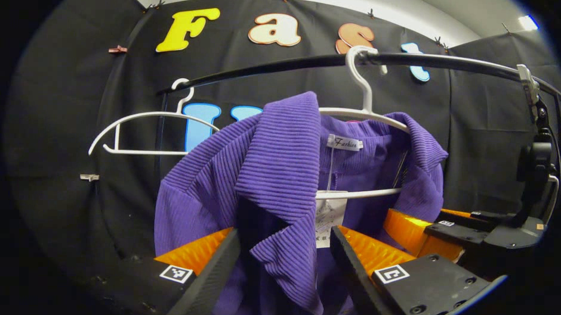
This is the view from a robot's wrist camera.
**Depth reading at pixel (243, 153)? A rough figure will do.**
~15 cm.

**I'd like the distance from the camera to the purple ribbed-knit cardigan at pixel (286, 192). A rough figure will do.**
~13 cm.

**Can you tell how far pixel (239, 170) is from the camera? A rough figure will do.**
~14 cm.

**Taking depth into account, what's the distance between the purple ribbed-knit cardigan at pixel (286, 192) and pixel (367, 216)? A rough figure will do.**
~14 cm.

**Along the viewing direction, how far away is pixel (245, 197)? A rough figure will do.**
~13 cm.

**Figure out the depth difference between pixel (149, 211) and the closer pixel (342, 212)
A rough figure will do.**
~47 cm.

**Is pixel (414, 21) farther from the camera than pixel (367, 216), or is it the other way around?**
Pixel (414, 21).

